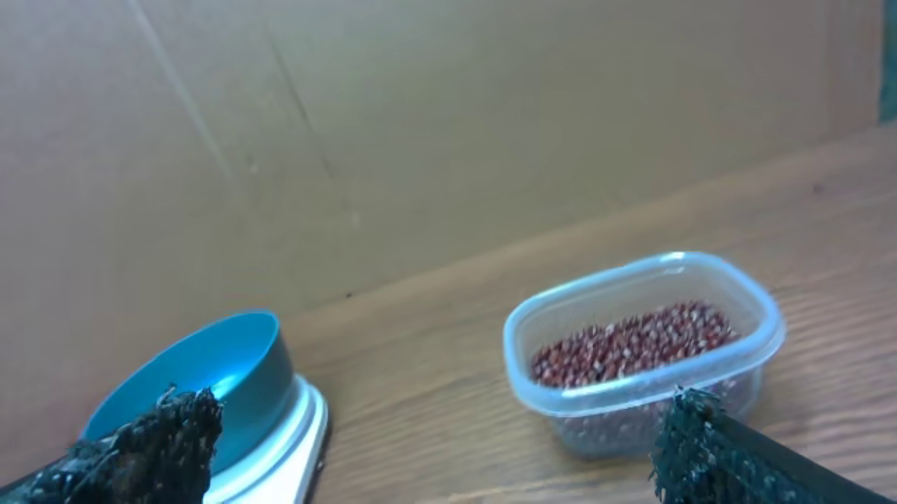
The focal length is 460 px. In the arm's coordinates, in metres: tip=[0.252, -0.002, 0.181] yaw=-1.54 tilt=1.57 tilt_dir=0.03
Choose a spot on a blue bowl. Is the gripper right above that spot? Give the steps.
Blue bowl: pixel (231, 357)
Going straight down, the gripper lands: below the image
Error right in the image: about -0.277 m
Error up in the image: about 0.299 m
Image right, in the arm's axes = (cos(yaw), sin(yaw)) = (cos(-1.54), sin(-1.54)) = (0.031, -1.000)
Image up, in the arm's axes = (-sin(yaw), cos(yaw)) = (1.000, 0.031)
Move = error right * image right + error up * image up = -0.277 * (0.031, -1.000) + 0.299 * (1.000, 0.031) = (0.290, 0.286) m
New position = tip + move = (0.252, -0.002) + (0.290, 0.286) = (0.542, 0.284) m
Length of the move = sqrt(0.290^2 + 0.286^2) = 0.407 m
Lined up (within 0.02 m)? 0.407 >= 0.02, so no
